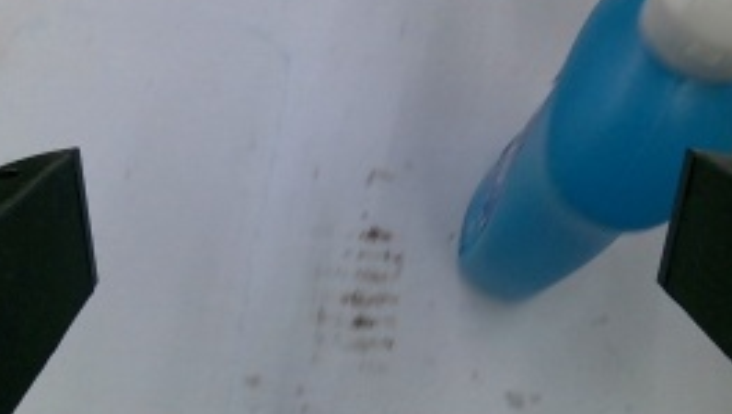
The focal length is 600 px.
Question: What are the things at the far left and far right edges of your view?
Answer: They are the dark fingers of my gripper.

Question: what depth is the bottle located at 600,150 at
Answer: 6.6 in

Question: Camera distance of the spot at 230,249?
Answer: 12.4 in

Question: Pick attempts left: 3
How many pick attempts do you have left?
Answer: I have 3 pick attempts left.

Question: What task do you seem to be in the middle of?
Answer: Possibly picking up or placing a bottle

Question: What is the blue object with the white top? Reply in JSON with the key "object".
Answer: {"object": "bottle"}

